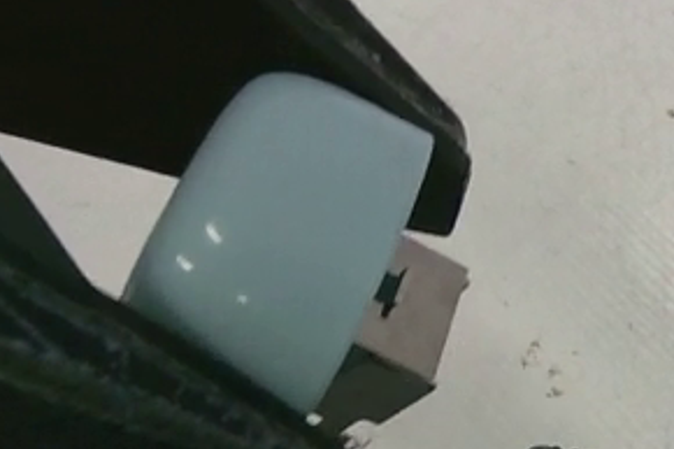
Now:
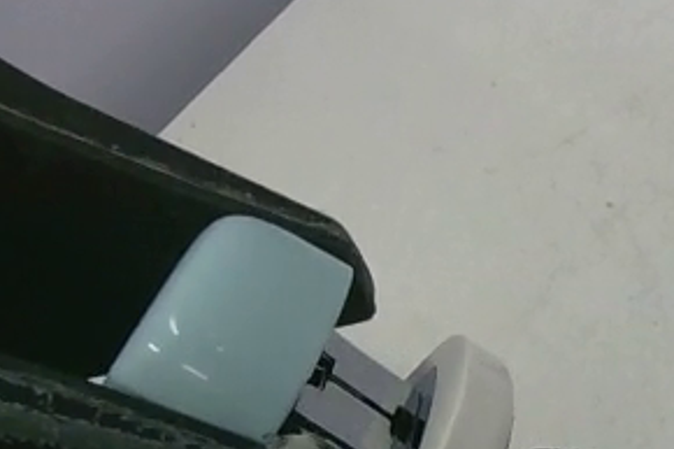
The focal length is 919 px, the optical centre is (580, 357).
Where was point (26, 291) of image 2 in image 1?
moved
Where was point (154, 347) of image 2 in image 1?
moved
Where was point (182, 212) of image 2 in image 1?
moved
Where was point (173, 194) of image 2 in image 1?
moved
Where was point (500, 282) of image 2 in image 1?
out of view
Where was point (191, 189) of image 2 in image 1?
moved
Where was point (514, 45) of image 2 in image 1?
out of view
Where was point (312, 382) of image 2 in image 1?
on the gripper
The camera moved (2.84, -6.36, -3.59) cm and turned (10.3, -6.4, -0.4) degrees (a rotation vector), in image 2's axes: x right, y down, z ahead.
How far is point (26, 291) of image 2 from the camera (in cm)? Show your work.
In image 1: it moved, so can't triangulate
Depth ≈ 11.4 cm
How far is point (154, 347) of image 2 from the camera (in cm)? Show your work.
In image 1: it moved, so can't triangulate
Depth ≈ 8.6 cm
